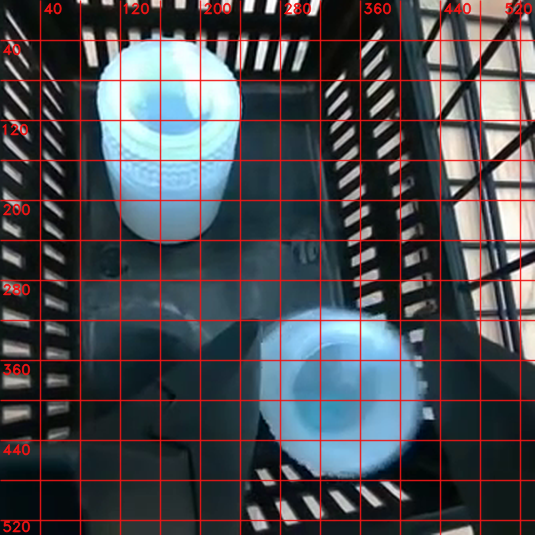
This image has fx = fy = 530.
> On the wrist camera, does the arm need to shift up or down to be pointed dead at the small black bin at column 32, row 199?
up
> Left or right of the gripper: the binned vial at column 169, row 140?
left
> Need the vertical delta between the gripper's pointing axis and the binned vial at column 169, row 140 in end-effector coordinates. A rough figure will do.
up: 0.04 metres
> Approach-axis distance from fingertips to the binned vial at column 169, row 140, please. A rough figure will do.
roughly 0.02 metres
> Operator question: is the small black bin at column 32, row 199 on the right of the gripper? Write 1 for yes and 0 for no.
0
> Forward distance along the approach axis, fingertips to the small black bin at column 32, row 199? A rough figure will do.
roughly 0.03 metres
